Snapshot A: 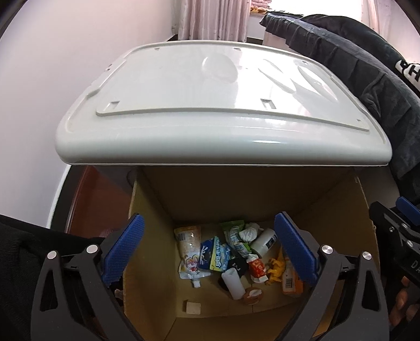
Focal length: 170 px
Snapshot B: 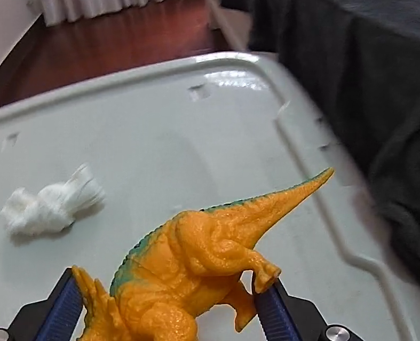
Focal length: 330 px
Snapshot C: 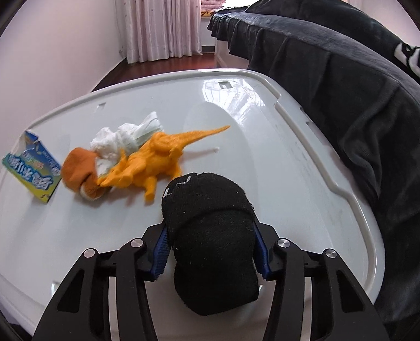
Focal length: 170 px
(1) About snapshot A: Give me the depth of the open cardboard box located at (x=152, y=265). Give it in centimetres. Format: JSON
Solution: {"result_cm": 22.4}
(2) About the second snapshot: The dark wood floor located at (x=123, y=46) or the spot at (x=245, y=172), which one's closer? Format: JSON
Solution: {"result": "spot at (x=245, y=172)"}
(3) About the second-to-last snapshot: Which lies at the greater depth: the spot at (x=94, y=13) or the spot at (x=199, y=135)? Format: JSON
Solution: {"result": "spot at (x=94, y=13)"}
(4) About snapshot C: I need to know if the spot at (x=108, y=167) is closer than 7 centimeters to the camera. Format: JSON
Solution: {"result": false}
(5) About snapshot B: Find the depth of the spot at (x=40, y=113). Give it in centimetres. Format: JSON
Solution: {"result_cm": 37.0}
